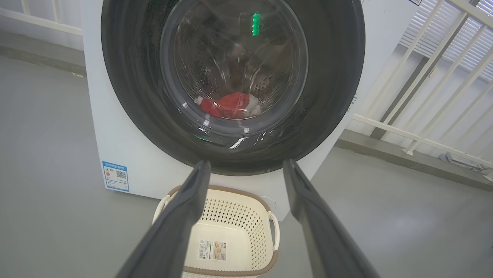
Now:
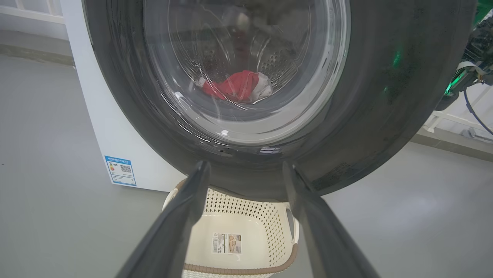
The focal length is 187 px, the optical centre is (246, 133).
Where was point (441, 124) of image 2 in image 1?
[420, 148]
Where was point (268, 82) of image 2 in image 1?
[258, 103]
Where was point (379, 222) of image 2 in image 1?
[357, 236]
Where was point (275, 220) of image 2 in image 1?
[259, 229]
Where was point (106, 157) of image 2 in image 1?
[103, 162]
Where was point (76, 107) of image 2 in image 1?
[74, 113]
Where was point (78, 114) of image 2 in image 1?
[75, 119]
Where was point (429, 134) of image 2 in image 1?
[408, 156]
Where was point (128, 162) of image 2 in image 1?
[124, 168]
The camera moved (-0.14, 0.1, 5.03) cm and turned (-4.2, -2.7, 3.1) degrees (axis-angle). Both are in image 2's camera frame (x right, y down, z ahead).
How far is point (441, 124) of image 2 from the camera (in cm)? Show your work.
Same point in image 1: (420, 148)
Lens distortion: too large to triangulate
Depth by eye ≈ 126.9 cm
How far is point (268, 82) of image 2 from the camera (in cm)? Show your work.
Same point in image 1: (258, 103)
Lens distortion: small
With the camera's turn undone = (258, 103) rotated by (4.2, 2.7, -3.1) degrees = (265, 88)
Parallax in y = 88 - 82 = 6 px, too small to triangulate
Depth by eye ≈ 41.2 cm
